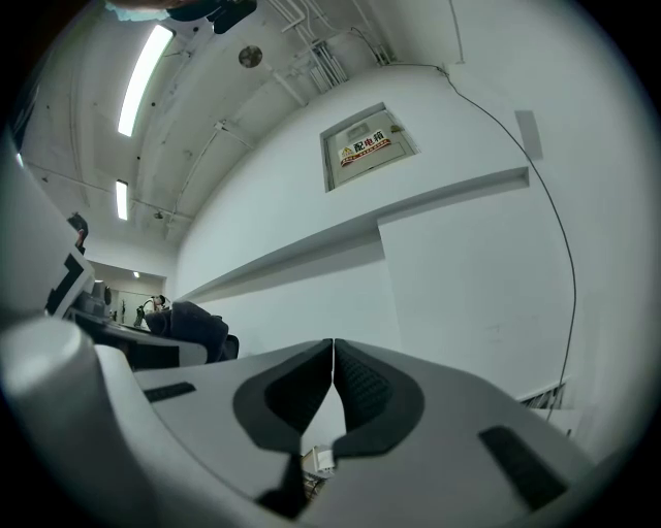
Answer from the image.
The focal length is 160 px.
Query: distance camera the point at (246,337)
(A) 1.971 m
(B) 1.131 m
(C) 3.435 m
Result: (B) 1.131 m
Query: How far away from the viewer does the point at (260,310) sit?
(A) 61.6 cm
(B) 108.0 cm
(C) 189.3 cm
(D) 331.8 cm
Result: (B) 108.0 cm
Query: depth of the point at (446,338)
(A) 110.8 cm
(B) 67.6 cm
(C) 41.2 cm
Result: (C) 41.2 cm
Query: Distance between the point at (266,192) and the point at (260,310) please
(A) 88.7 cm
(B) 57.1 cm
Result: (A) 88.7 cm
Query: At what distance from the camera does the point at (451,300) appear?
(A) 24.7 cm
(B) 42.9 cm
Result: (B) 42.9 cm
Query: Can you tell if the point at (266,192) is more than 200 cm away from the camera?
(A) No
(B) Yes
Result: (A) No
